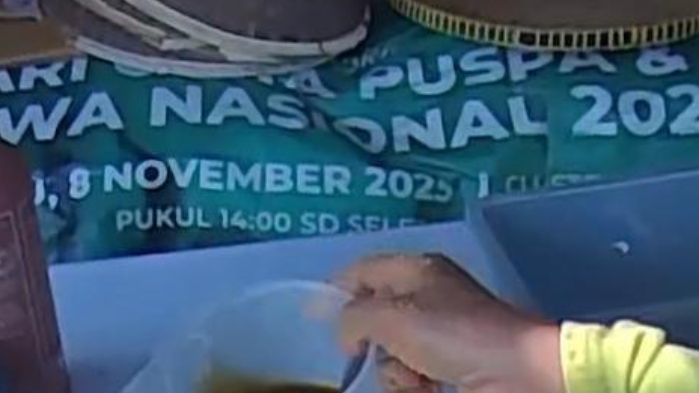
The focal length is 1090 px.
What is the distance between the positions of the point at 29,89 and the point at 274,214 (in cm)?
33.4

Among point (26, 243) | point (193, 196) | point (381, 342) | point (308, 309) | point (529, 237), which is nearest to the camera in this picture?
point (381, 342)

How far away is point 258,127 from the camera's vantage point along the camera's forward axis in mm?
1172

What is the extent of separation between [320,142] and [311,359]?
2.007 ft

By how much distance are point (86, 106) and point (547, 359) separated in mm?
836

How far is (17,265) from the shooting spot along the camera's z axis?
700 mm

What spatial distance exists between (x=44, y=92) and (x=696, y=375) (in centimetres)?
93.2

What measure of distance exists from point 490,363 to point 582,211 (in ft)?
1.112

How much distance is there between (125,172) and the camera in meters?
1.140

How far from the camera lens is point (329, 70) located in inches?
50.37

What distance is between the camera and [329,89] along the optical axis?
127.2cm

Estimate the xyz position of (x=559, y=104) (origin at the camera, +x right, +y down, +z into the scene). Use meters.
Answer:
(0.229, -0.102, 1.225)

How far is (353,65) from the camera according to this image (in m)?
1.316

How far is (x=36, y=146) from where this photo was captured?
3.853ft

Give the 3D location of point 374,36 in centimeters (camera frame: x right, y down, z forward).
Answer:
(3.0, -19.6, 133.9)

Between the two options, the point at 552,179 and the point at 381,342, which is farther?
the point at 552,179

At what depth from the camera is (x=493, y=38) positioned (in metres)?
1.232

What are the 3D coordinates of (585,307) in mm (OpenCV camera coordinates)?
(170, 80, 827)

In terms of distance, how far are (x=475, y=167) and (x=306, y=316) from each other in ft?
2.114

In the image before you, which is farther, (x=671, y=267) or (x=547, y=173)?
(x=547, y=173)

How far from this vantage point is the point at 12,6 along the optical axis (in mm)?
1386

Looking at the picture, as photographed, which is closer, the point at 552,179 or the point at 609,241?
the point at 609,241

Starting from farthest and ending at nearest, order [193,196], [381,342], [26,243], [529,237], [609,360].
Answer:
[193,196] → [529,237] → [26,243] → [381,342] → [609,360]
